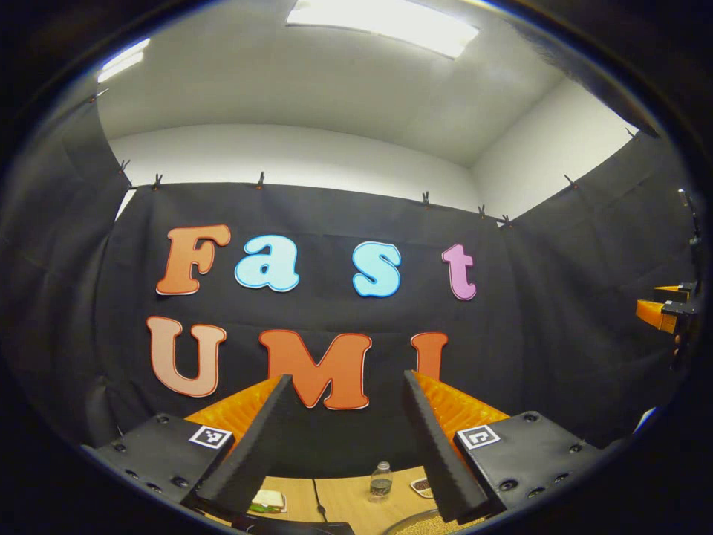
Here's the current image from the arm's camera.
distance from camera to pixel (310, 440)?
Seen from the camera, pixel (310, 440) lies at a depth of 0.54 m.
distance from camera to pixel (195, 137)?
Seen from the camera, pixel (195, 137) lies at a depth of 1.57 m.
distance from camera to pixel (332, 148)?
Seen from the camera, pixel (332, 148) lies at a depth of 1.94 m.
